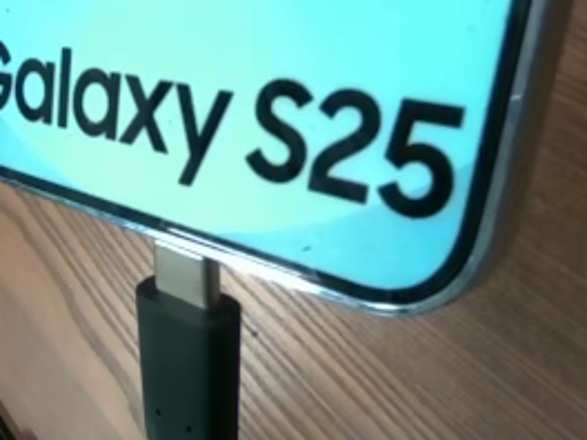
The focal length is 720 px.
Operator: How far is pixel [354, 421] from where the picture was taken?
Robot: 30.8 centimeters
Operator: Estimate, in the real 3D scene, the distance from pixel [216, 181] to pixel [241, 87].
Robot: 0.9 centimeters
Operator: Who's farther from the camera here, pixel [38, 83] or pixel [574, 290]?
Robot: pixel [574, 290]
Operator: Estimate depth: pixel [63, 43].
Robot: 7.6 centimeters
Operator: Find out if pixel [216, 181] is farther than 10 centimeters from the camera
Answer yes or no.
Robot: no
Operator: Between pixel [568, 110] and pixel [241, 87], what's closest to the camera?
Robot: pixel [241, 87]
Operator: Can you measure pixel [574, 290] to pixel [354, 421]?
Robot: 10.4 centimeters
